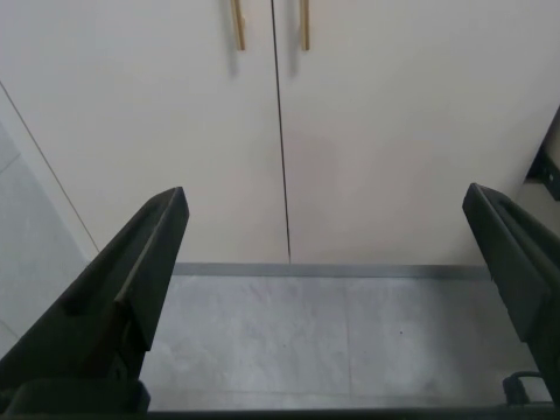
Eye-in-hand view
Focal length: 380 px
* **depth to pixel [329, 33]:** 49.2 centimeters
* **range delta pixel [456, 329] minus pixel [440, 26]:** 32.2 centimeters
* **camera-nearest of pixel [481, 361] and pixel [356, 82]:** Pixel [356, 82]
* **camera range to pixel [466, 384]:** 71.4 centimeters
